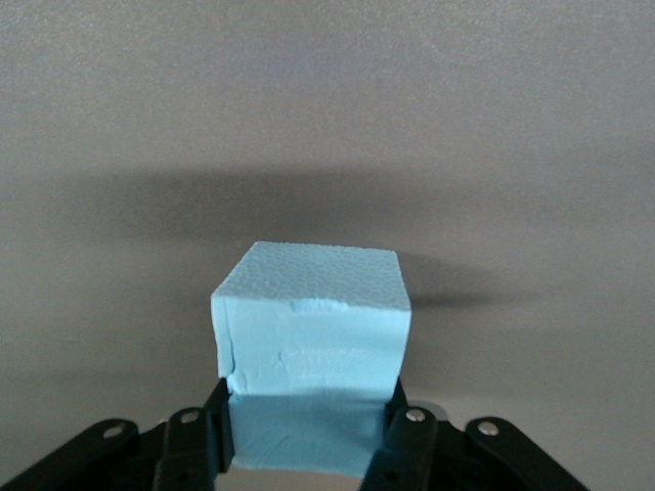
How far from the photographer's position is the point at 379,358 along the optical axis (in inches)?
4.66

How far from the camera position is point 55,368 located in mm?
198

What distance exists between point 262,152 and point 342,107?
0.04m

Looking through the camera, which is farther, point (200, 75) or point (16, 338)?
point (16, 338)

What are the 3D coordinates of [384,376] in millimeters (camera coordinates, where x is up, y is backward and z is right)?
(-40, -120, 16)

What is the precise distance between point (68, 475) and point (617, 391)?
0.685 feet

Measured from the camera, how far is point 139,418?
0.20 meters

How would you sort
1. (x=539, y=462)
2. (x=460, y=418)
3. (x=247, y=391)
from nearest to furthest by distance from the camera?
(x=539, y=462) → (x=247, y=391) → (x=460, y=418)

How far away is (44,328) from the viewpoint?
190mm

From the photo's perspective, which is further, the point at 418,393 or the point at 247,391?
the point at 418,393

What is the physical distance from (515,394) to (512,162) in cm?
10.7

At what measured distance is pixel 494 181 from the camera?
5.88 inches

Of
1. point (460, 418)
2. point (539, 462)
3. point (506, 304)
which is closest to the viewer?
point (539, 462)

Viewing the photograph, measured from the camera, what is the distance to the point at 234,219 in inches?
6.41

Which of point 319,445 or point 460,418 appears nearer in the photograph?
point 319,445

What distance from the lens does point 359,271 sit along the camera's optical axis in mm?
139

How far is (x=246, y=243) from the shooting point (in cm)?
16.6

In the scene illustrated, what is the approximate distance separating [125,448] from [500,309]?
144mm

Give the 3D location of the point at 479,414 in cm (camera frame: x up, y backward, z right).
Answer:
(-8.0, -18.7, 7.1)

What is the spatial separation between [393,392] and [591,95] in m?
0.12

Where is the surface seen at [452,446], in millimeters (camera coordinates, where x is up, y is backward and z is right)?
(-55, -107, 33)

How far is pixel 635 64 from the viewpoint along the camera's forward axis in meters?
0.13

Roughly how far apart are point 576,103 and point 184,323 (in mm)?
182
